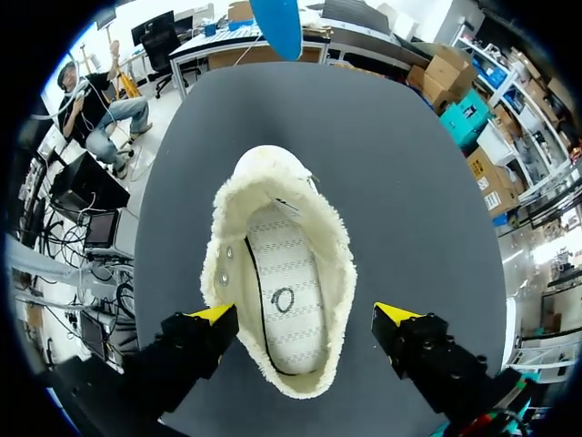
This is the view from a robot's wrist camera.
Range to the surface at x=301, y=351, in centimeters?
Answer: 16.3 centimeters
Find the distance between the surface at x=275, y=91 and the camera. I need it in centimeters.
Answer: 31.5 centimeters
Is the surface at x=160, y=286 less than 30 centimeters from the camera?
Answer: Yes
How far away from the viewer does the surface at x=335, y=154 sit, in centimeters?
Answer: 26.7 centimeters
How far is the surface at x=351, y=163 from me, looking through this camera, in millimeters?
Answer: 265 millimeters
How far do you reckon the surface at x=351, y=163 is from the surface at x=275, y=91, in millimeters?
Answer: 234 millimeters
